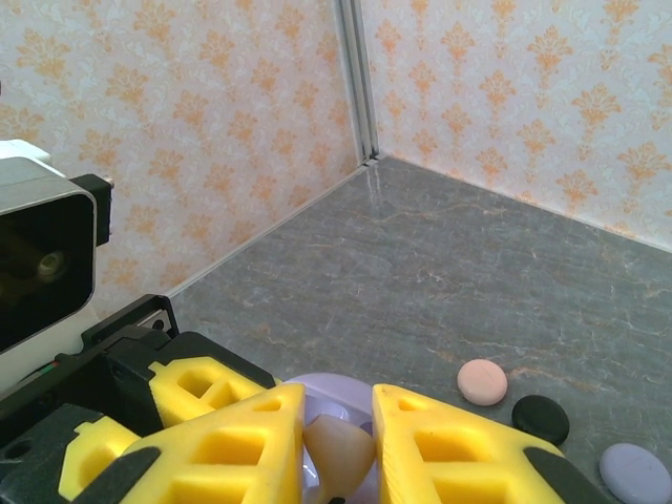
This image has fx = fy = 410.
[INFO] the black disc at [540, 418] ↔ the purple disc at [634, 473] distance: 77 millimetres.
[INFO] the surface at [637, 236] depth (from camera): 574 millimetres.
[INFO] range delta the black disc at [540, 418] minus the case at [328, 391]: 273 millimetres.
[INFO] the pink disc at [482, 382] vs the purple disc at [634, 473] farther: The pink disc.
